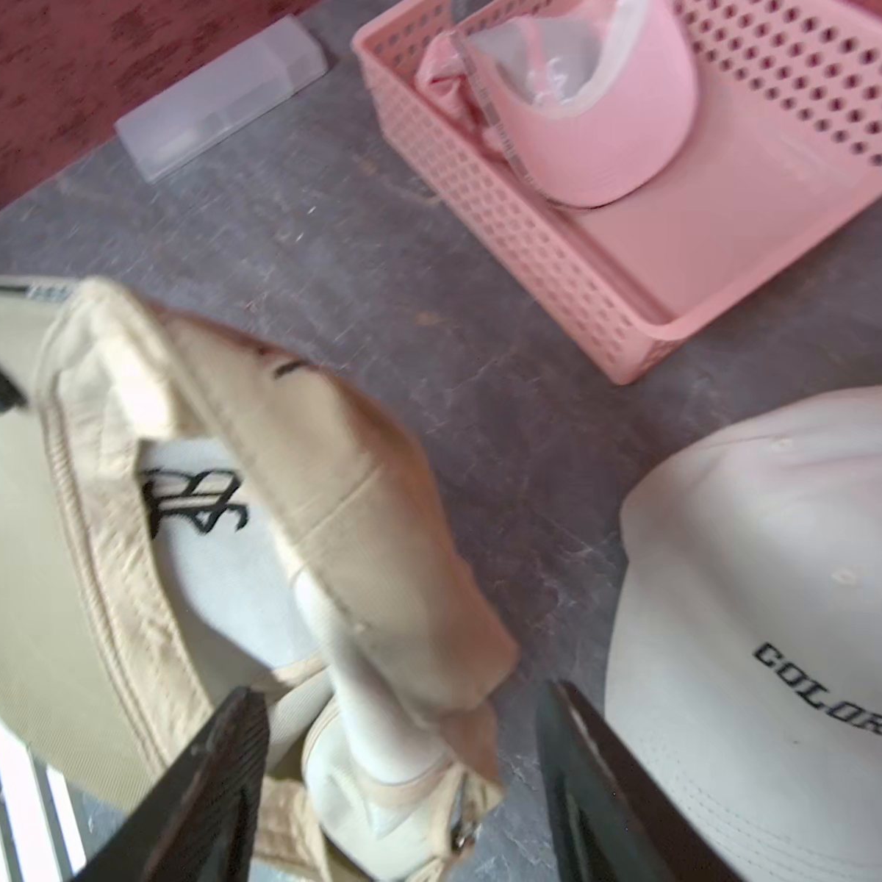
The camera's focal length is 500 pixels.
Which would survive longer if the image were gradually cropped from the right: the white cap located at (843, 549) or the pink cap located at (600, 115)? the pink cap
Suppose a hand passes sideways just in front of the lens, blocking the pink cap located at (600, 115) earlier than the white cap located at (843, 549). From which side, left or right, did it enter? left
In a depth map where nearer surfaces are rendered brighter, which of the pink cap located at (600, 115) or the white cap located at (843, 549) would appear darker? the pink cap
